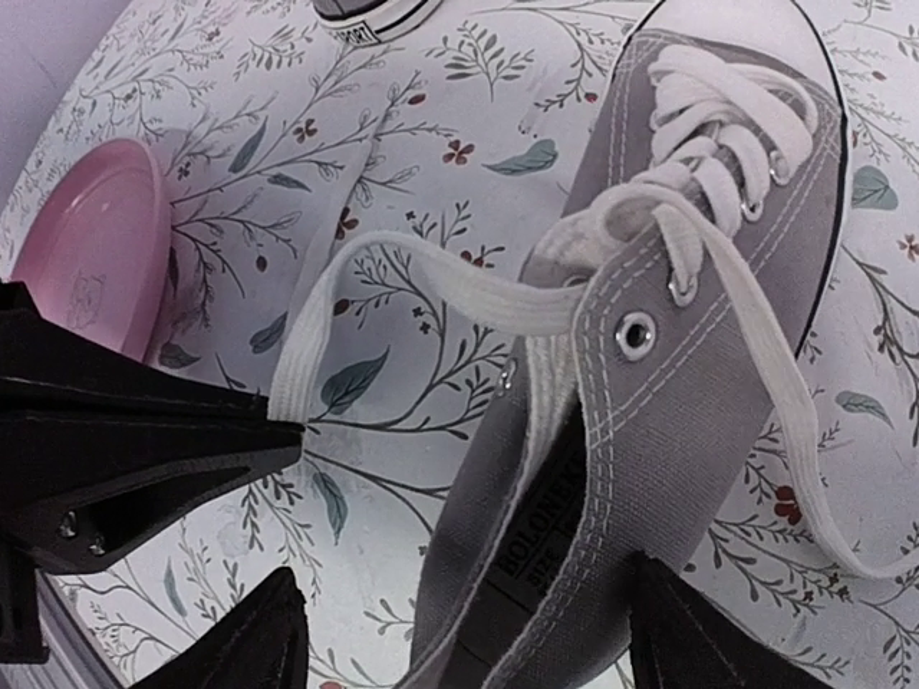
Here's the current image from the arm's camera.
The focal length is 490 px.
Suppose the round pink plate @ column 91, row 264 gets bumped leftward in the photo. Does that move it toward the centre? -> no
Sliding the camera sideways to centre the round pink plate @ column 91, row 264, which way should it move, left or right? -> left
